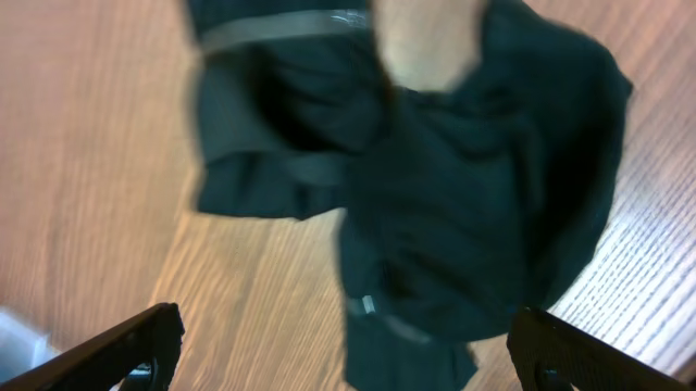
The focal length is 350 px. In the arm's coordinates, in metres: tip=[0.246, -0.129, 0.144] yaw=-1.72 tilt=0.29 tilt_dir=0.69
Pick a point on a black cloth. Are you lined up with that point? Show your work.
Black cloth: pixel (468, 173)
Spot straight below the gripper: (394, 193)
Offset right in the picture ≈ 0.046 m
Offset up in the picture ≈ 0.017 m
Picture right, in the arm's axes = (cos(yaw), sin(yaw)) = (cos(-1.72), sin(-1.72)) = (-0.149, -0.989)
Picture up, in the arm's axes = (-sin(yaw), cos(yaw)) = (0.989, -0.149)
Move = offset right · picture right + offset up · picture up = 0.046 · (-0.149, -0.989) + 0.017 · (0.989, -0.149) = (0.010, -0.048) m
Goal = tip + move = (0.246, -0.129) + (0.010, -0.048) = (0.256, -0.177) m
Length of the move = √(0.010² + (-0.048)²) = 0.049 m
Lined up (within 0.02 m)? 0.049 ≥ 0.02, so no
